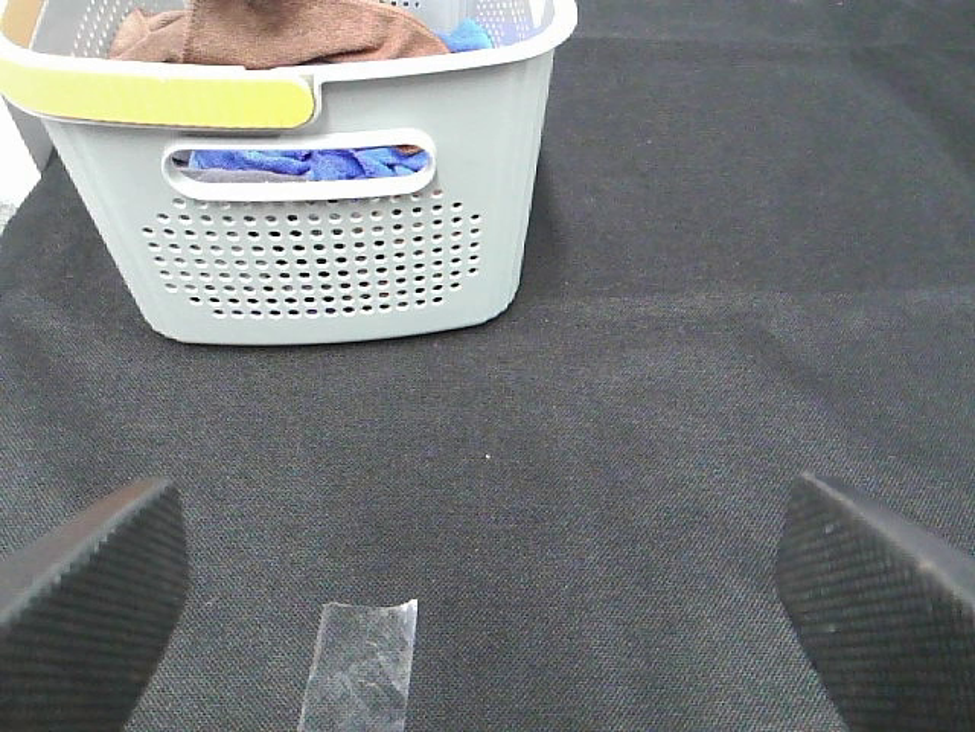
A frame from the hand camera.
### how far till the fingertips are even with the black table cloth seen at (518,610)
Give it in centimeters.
18.8 cm from the fingertips.

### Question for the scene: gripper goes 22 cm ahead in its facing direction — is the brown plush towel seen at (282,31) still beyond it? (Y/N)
Y

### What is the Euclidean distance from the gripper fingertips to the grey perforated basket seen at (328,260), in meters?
About 0.301 m straight-line.

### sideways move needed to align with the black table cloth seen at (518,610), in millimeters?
19 mm right to line up with the black table cloth seen at (518,610).

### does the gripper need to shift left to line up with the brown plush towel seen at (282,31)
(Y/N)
Y

